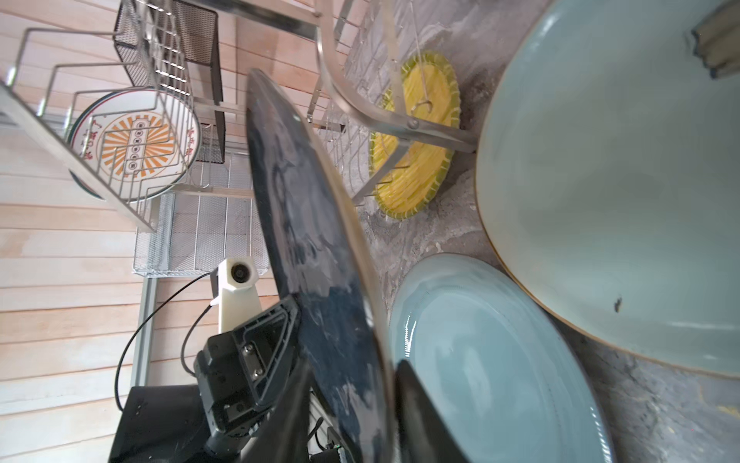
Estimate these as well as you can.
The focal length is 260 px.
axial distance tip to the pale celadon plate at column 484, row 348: 89 mm
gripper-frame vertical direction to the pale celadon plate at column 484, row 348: Down
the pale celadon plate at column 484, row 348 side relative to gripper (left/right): Right
